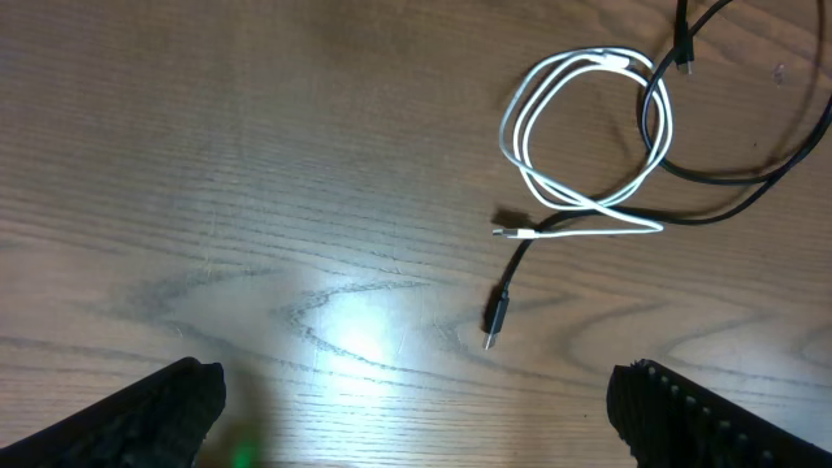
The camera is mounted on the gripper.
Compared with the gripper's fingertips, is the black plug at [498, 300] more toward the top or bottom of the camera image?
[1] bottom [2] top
2
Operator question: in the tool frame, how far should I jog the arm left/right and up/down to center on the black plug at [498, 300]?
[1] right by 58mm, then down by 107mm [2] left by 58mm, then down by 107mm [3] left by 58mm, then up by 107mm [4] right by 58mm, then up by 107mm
1
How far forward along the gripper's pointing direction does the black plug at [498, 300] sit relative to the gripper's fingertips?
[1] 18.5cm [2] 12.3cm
1
